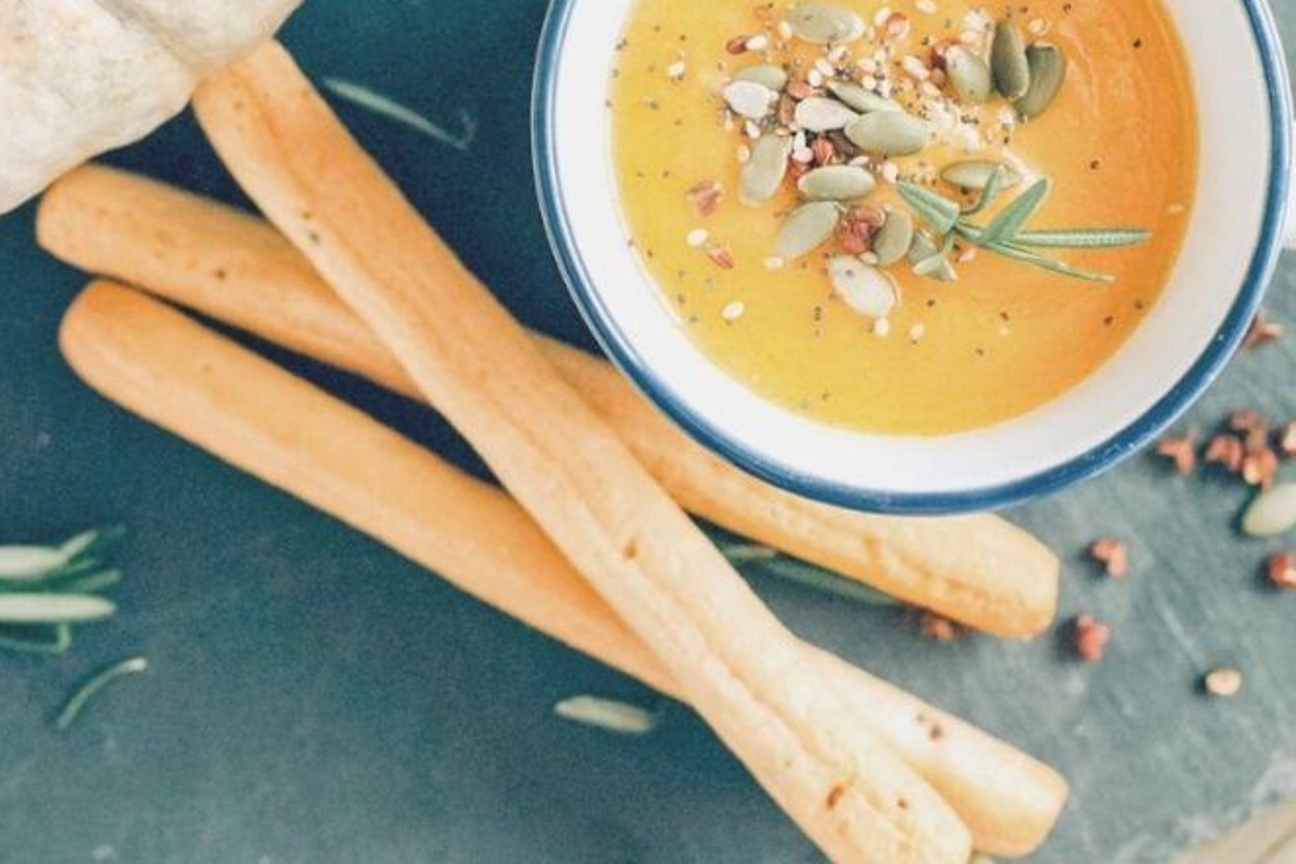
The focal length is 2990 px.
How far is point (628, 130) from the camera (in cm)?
44.5
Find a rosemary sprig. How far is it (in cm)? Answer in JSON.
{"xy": [1012, 228], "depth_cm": 42.7}
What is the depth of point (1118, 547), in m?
0.486
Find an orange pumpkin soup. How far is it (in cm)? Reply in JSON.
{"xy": [900, 134], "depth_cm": 43.6}
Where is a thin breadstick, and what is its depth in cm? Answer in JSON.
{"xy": [689, 471], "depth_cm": 47.3}
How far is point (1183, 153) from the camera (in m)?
0.440
